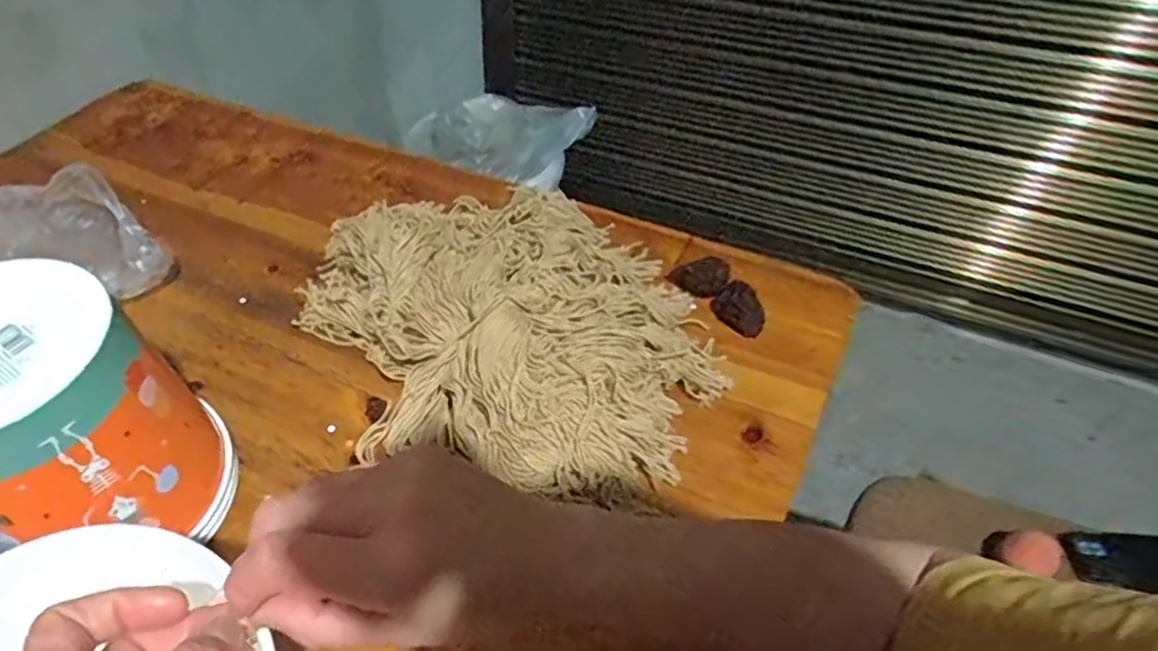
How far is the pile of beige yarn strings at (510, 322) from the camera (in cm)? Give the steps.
Edge pixels: (295, 324), (700, 324)
Real size ~ 30.6 cm
Apparent size = 700 - 295 = 405 px
Focal length ~ 670 px
Distance from the camera = focal length * real size / apparent size = 670 * 30.6 / 405 = 50.6 cm
